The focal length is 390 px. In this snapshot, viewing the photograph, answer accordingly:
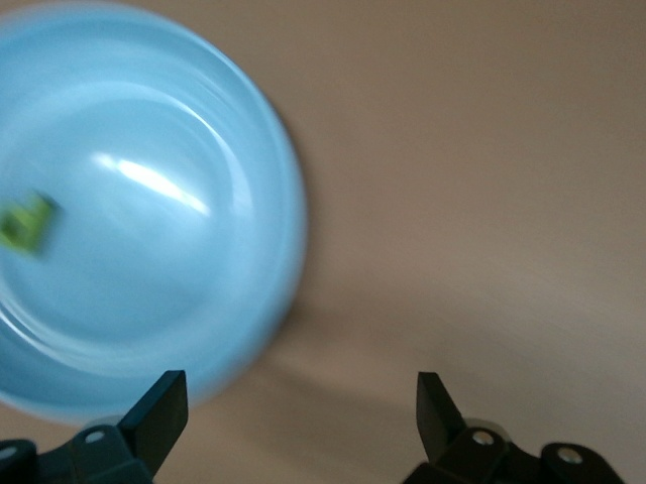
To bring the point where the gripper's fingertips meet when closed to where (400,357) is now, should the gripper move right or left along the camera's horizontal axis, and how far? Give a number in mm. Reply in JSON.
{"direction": "right", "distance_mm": 51}

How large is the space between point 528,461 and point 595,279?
153 millimetres

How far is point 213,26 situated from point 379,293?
17.2cm

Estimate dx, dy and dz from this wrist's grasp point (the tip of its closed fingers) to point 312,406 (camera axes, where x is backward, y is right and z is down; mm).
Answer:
(-49, 3, 26)

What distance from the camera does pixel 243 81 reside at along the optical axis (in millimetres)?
188

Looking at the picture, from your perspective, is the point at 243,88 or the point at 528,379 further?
the point at 528,379

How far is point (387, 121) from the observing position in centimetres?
21.4

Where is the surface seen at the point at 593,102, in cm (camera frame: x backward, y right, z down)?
(-21.5, 14.8, -8.0)

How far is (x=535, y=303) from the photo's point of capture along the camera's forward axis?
0.21m

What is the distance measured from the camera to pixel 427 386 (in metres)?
0.14

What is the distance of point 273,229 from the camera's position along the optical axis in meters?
0.20

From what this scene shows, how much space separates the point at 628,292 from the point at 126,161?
0.28 m

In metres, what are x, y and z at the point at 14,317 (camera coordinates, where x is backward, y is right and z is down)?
(-0.201, -0.162, 0.037)

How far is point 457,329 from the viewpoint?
21.4 cm

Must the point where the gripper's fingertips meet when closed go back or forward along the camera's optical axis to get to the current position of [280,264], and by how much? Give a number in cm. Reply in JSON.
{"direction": "forward", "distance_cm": 3.0}

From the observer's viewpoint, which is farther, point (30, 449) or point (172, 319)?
point (172, 319)

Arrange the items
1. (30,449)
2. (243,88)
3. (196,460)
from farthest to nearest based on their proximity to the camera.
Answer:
(196,460), (243,88), (30,449)

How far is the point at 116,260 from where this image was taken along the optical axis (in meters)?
0.21

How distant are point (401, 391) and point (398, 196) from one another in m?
0.11

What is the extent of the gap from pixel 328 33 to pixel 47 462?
0.22 metres

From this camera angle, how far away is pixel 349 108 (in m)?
0.21

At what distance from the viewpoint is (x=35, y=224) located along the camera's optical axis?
0.20 meters

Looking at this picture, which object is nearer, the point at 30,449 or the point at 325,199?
the point at 30,449

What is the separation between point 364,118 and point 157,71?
11.1 centimetres

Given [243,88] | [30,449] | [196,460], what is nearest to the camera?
[30,449]

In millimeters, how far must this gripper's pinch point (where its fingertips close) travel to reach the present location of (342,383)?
55

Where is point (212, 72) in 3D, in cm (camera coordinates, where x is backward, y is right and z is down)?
(-19.4, -5.7, -8.7)
